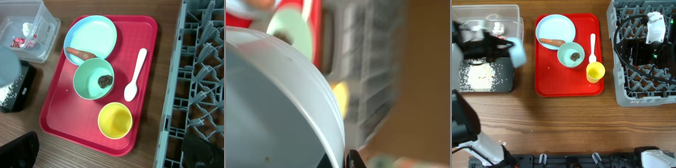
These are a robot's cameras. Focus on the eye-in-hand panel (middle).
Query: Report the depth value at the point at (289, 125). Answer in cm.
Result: 13.3cm
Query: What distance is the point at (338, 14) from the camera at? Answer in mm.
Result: 502mm
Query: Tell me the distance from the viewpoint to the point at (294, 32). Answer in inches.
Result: 14.6in
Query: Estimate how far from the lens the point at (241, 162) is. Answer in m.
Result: 0.137m
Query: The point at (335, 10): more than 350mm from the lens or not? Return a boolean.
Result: true
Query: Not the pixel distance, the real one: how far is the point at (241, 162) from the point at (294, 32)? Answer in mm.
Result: 265mm
